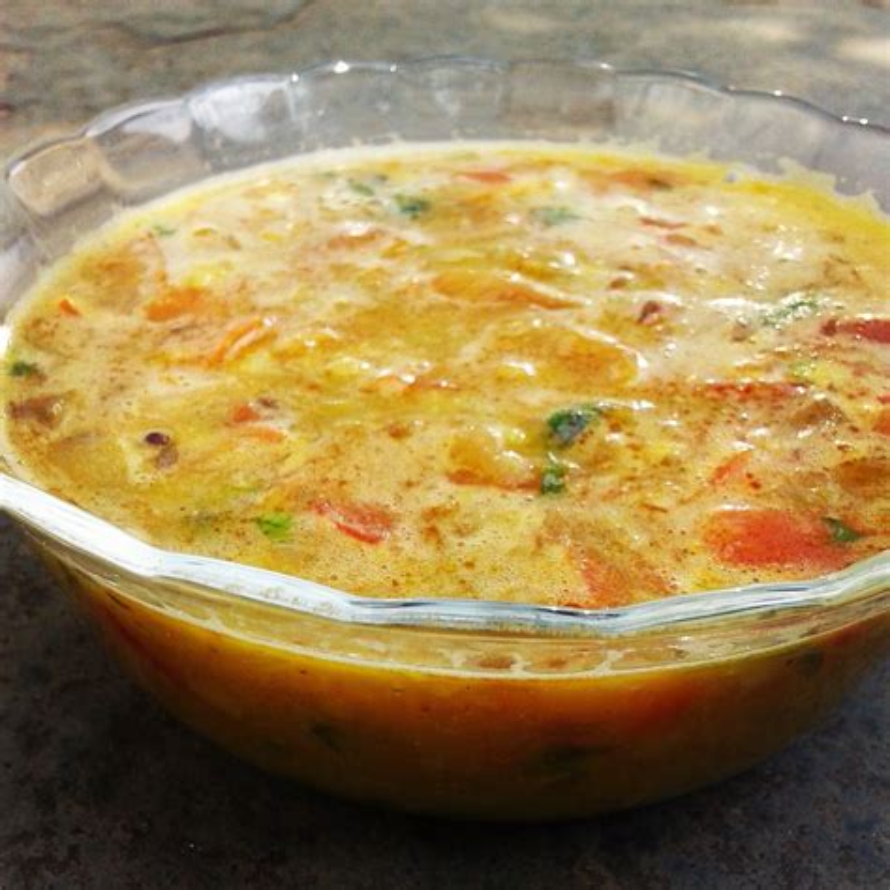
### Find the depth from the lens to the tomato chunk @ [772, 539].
34.5 centimeters.

